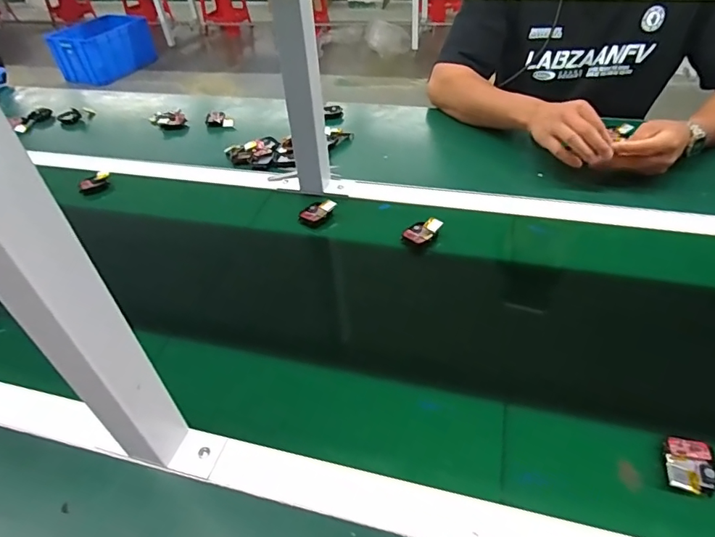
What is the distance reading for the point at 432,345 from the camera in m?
0.92

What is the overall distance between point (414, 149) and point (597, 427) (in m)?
0.58

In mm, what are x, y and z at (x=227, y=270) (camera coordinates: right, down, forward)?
(-228, 3, 820)

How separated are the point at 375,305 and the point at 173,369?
0.44 metres

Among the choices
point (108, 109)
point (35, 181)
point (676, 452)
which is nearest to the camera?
point (35, 181)

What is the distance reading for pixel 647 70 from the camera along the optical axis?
84.0 cm

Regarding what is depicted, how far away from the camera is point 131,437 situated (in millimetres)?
398

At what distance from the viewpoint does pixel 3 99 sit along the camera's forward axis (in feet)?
3.50

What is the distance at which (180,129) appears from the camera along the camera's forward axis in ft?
3.03

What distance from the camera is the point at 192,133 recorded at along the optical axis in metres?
0.93

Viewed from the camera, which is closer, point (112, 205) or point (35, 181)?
point (35, 181)

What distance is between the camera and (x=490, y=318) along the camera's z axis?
3.659 ft

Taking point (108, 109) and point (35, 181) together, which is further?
point (108, 109)

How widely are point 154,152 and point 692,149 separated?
928 mm

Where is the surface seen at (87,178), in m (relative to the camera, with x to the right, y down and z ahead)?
(-0.438, -0.145, 0.758)

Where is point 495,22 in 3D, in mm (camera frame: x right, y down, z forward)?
(250, -446, 847)

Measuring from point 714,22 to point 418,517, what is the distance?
2.999 feet

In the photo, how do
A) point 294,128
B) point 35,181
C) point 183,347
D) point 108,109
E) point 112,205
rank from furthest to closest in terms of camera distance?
point 108,109, point 112,205, point 294,128, point 183,347, point 35,181

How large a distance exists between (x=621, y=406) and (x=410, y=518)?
1.884ft

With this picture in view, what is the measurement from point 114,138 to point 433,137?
0.65m

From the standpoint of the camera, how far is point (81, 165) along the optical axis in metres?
0.75

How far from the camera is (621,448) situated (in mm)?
413

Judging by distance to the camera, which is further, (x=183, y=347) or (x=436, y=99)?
(x=436, y=99)
